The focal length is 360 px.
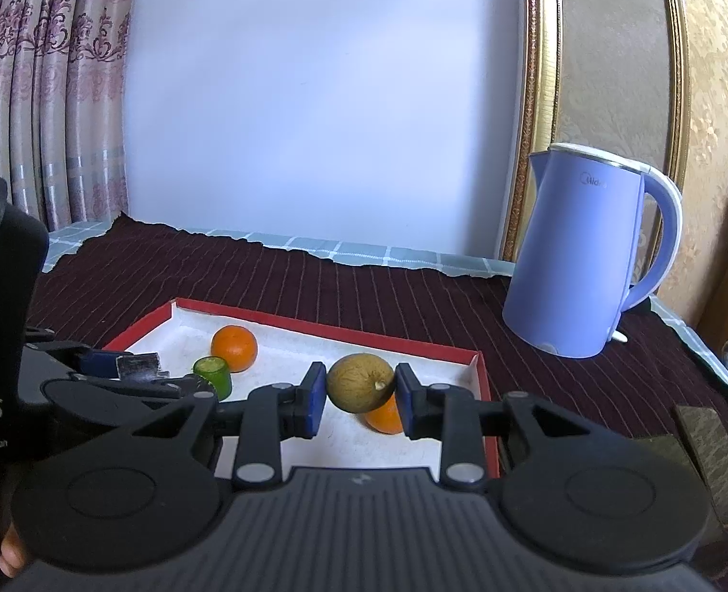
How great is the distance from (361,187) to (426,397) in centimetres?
80.2

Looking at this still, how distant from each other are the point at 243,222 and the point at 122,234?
39.5 cm

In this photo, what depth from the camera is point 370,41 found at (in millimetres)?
688

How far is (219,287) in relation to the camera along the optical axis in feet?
1.501

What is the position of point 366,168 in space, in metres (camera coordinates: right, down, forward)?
(0.006, -0.306, 0.827)

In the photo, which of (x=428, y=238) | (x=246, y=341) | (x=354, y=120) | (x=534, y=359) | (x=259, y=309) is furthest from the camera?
(x=428, y=238)

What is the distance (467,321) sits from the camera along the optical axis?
1.394ft

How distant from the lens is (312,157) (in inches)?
33.30

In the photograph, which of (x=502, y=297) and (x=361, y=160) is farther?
(x=361, y=160)

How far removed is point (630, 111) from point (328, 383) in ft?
2.627

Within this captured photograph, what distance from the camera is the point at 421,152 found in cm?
77.7

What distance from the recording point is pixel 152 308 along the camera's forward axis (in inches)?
15.34

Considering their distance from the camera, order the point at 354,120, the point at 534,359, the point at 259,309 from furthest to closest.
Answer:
the point at 354,120 > the point at 259,309 > the point at 534,359

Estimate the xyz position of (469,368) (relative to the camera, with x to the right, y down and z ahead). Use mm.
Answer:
(96, 66, 311)

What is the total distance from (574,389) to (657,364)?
0.558ft

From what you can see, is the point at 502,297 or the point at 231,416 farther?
the point at 502,297

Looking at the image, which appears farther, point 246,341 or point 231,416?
point 246,341

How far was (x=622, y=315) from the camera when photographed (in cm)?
45.5

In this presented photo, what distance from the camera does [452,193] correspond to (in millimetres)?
799

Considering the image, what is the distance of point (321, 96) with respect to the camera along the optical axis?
77.4cm

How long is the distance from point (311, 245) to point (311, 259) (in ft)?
0.302

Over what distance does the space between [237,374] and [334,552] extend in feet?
0.948

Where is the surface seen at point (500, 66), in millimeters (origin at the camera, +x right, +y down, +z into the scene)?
(309, -512, 642)
